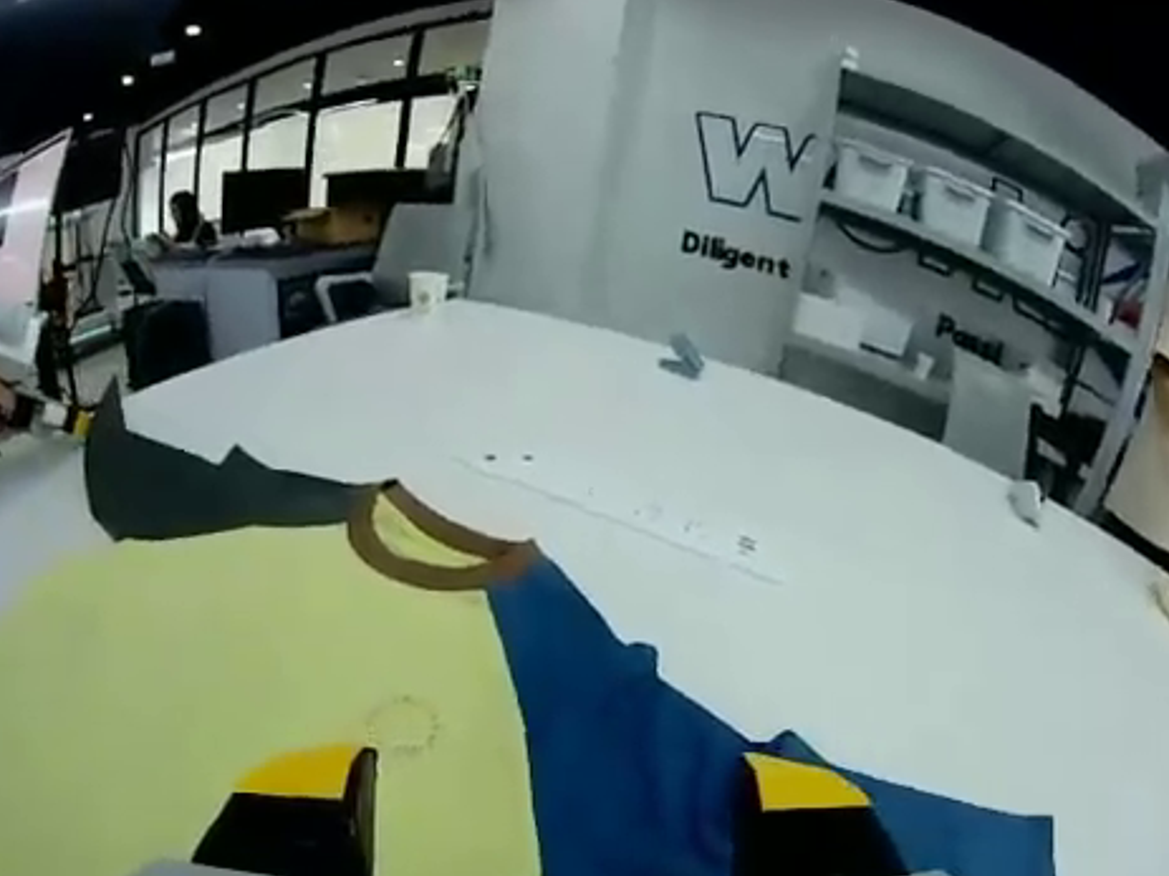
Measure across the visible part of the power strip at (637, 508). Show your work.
Physical span ≈ 26.0 cm
Edges: (487, 451), (770, 559)
Span in the image = sqrt((770 - 487)^2 + (559 - 451)^2) = 303 px
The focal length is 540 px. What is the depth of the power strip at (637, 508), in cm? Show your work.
Depth = focal length * physical span / span in the image = 540 * 26.0 / 303 = 46.3 cm
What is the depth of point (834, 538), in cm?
42.9
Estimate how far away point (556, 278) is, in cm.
234.3
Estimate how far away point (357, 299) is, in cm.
210.9
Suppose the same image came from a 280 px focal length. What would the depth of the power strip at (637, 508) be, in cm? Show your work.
Depth = focal length * physical span / span in the image = 280 * 26.0 / 303 = 24.0 cm
